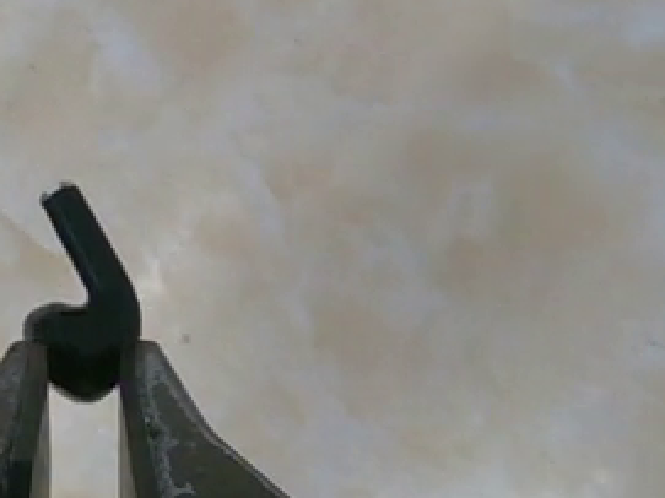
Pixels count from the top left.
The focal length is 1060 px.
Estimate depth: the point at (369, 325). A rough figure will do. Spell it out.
twenty-seven centimetres
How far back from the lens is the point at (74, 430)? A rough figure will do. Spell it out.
twenty-seven centimetres
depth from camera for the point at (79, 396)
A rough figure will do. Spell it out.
fifteen centimetres
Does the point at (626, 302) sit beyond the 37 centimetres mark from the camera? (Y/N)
N
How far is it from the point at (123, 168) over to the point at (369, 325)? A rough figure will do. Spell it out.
seven centimetres
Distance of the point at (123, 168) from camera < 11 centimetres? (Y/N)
N
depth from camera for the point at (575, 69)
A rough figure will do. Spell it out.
twenty-six centimetres
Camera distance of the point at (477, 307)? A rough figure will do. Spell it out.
twenty-seven centimetres
